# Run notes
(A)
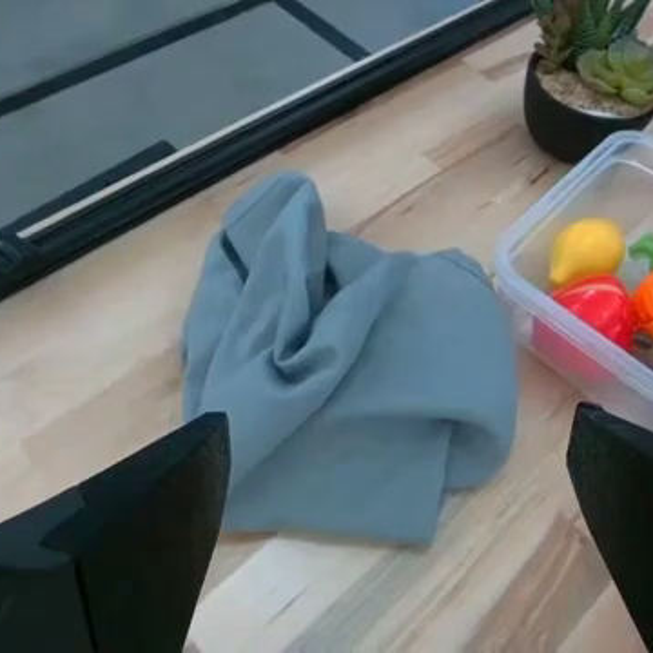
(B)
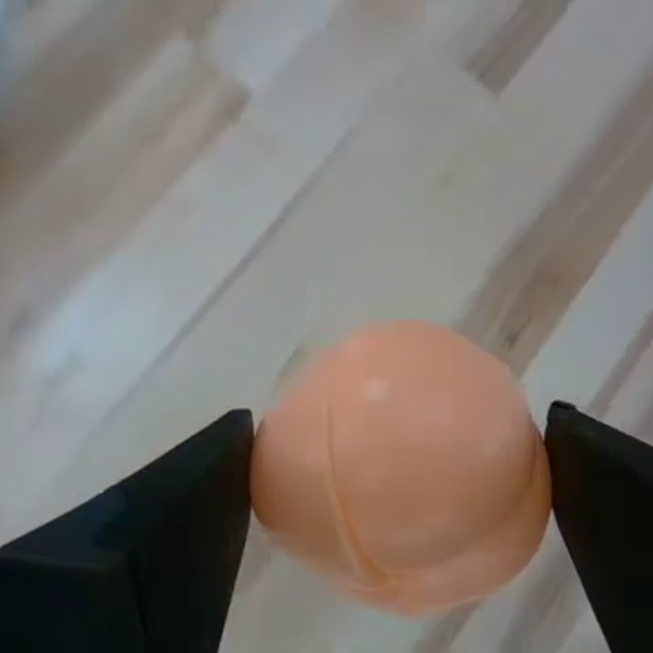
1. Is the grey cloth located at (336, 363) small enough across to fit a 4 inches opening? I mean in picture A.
Nope.
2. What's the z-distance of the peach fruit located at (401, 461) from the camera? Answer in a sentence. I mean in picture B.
The peach fruit located at (401, 461) sits 3.5 inches from the camera.
